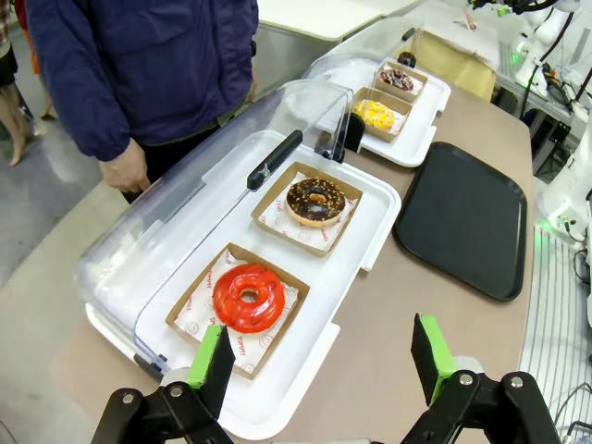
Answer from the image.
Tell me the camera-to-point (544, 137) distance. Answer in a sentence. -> From the lens, point (544, 137) is about 146.9 cm away.
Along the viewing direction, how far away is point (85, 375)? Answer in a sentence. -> The depth of point (85, 375) is 35.1 cm.
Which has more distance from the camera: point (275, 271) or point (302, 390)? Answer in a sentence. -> Between point (302, 390) and point (275, 271), the one lying at greater depth is point (275, 271).
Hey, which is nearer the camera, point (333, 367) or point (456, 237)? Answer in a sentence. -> Of point (333, 367) and point (456, 237), the lower depth value goes to point (333, 367).
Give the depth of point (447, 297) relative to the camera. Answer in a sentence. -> Seen from the camera, point (447, 297) lies at a depth of 47.5 cm.
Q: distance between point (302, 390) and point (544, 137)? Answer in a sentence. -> In the real scene, point (302, 390) and point (544, 137) are separated by 190.9 cm, point to point.
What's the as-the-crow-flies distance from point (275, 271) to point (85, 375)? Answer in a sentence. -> The direct distance between point (275, 271) and point (85, 375) works out to 30.0 cm.
